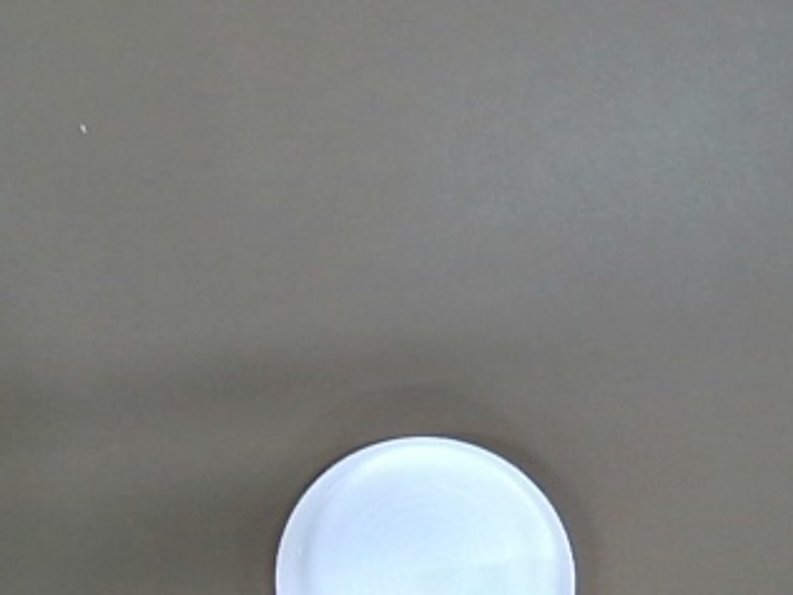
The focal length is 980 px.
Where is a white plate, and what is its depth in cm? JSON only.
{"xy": [425, 588], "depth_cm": 60.4}
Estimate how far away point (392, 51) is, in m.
0.575
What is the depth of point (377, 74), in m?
0.577
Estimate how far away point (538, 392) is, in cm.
59.6
